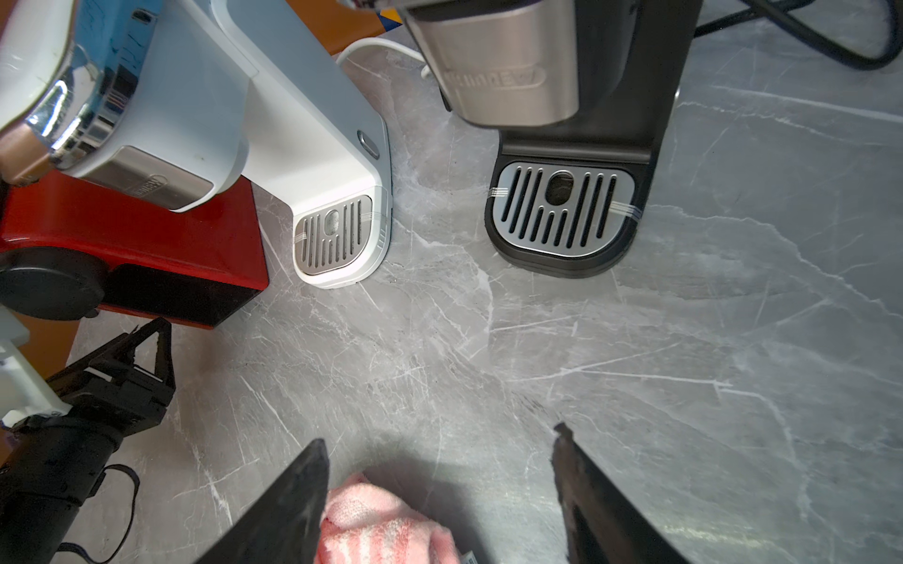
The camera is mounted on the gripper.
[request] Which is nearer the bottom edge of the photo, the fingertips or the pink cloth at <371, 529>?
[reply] The pink cloth at <371, 529>
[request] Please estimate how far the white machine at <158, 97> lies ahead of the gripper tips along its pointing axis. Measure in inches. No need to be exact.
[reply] About 5 in
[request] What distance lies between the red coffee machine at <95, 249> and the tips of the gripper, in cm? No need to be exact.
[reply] About 33 cm
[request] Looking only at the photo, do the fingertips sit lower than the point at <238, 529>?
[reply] No
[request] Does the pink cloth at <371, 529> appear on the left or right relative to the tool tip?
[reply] Left
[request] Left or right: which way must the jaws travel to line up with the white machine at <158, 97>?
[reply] Left
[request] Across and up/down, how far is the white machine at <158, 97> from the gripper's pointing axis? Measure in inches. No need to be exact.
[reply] Left: 6 in and up: 4 in
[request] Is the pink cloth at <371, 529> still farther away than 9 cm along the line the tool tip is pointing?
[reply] No
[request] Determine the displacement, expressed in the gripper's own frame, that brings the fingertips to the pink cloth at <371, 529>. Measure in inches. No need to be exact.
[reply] Left: 2 in, down: 6 in and forward: 2 in
